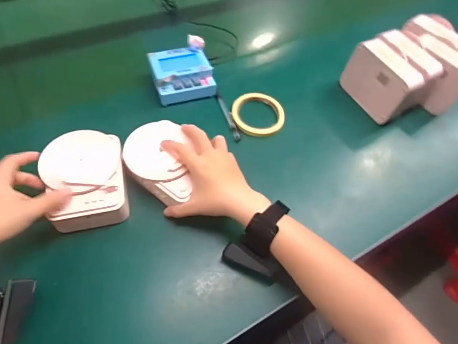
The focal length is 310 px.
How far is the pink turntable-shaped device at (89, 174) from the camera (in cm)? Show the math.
Endpoints: (84, 129), (84, 230)
Actual span: about 13.9 cm
Span in the image = 230 - 129 = 101 px
Depth = focal length * actual span / span in the image = 310 * 13.9 / 101 = 42.7 cm
